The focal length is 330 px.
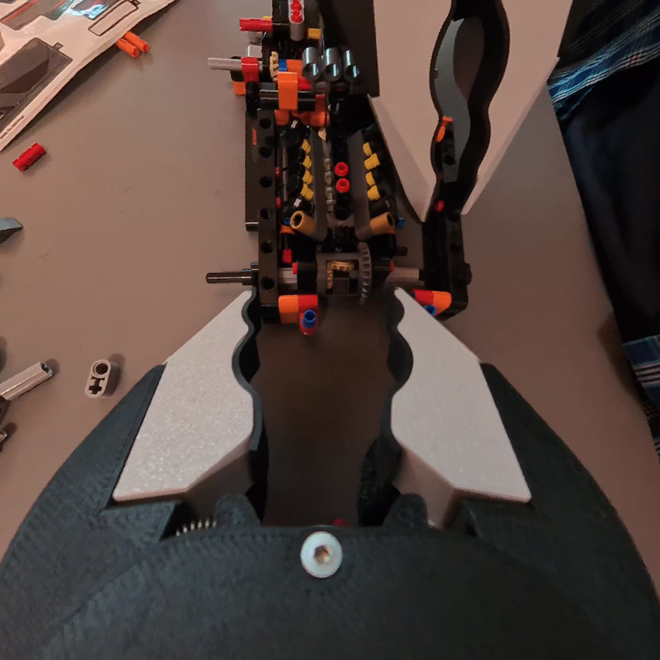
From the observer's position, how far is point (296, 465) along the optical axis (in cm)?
14.2

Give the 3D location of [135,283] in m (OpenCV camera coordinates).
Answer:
(-0.091, -0.022, 0.152)

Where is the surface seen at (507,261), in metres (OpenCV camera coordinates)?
(0.097, -0.038, 0.183)

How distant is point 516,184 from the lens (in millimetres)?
198

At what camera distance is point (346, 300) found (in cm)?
16.4

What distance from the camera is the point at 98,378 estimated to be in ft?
0.440

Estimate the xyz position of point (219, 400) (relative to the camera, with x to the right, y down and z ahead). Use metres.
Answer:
(-0.027, 0.017, 0.080)

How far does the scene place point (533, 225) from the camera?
0.192m

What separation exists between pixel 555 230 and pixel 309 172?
14.8 centimetres

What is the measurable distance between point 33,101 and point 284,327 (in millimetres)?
172

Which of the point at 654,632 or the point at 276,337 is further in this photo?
the point at 276,337

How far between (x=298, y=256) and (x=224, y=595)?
0.125 metres

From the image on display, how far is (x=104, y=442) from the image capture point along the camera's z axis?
0.070m

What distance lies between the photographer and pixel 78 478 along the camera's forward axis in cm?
6.3

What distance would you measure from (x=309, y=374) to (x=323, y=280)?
0.144 feet

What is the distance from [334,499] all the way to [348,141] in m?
0.157

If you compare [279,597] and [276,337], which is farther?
[276,337]

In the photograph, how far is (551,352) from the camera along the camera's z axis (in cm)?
17.3

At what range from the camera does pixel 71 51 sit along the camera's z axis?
17.0 cm

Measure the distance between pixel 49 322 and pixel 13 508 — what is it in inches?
2.86
